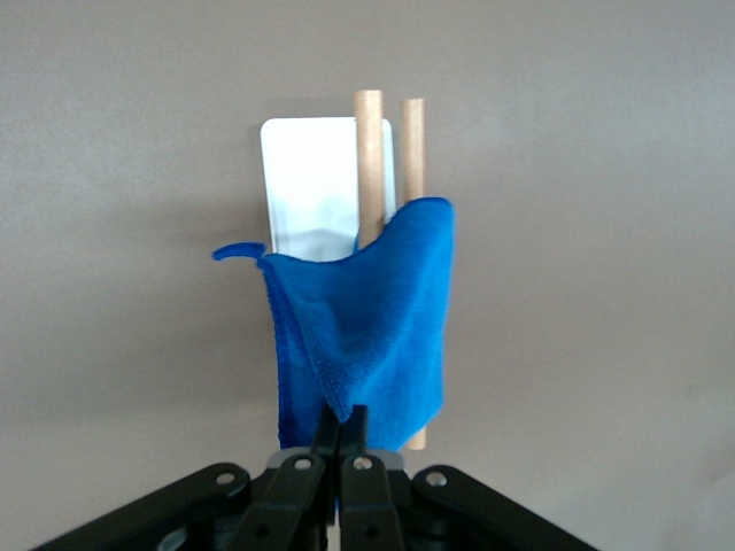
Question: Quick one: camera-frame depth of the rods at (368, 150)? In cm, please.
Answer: 23.6 cm.

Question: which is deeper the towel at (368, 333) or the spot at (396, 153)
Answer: The spot at (396, 153).

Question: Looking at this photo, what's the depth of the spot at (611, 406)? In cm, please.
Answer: 56.2 cm.

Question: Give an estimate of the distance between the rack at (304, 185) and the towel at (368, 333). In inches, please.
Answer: 8.4 in.

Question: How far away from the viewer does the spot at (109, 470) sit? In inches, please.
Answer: 13.6 in.

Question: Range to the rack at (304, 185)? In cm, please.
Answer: 35.3 cm.

